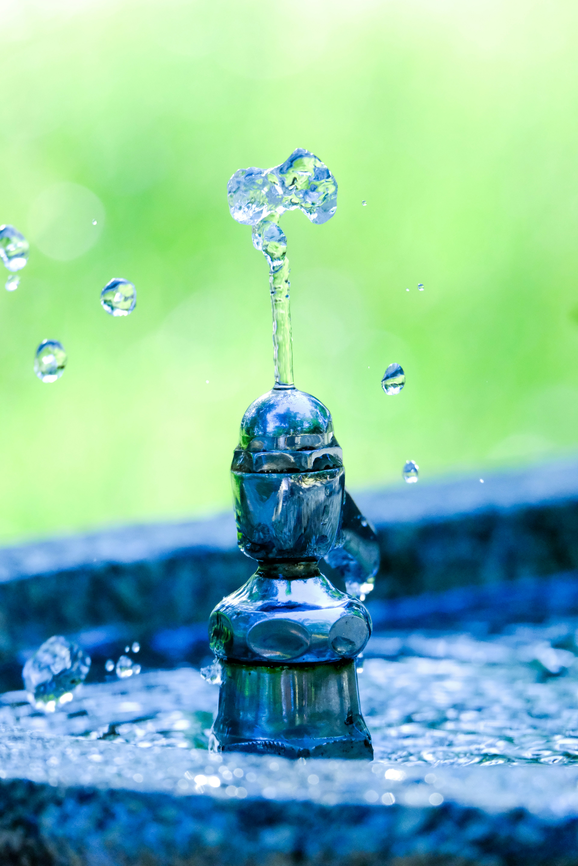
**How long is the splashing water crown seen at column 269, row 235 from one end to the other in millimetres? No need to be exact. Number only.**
52

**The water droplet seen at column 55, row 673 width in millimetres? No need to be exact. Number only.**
14

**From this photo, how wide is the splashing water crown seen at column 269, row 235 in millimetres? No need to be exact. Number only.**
20

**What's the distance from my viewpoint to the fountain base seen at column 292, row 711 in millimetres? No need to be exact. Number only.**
314

